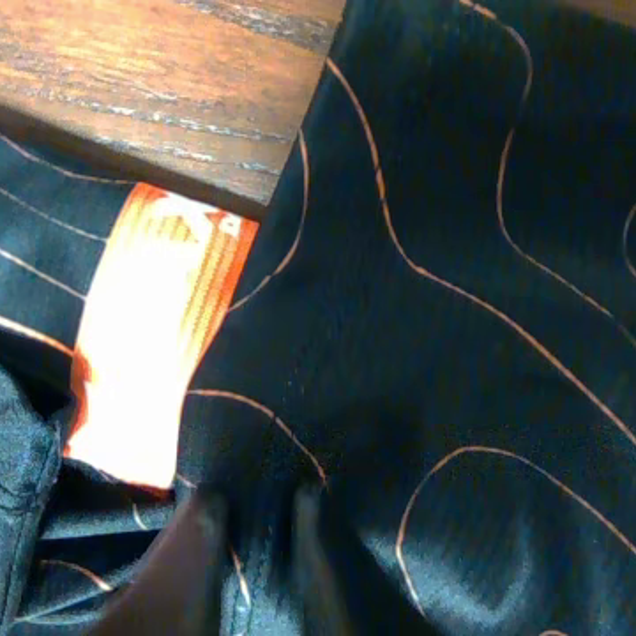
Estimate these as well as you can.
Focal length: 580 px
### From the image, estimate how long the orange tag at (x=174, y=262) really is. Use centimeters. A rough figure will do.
5

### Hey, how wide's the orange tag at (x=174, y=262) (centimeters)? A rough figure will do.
2

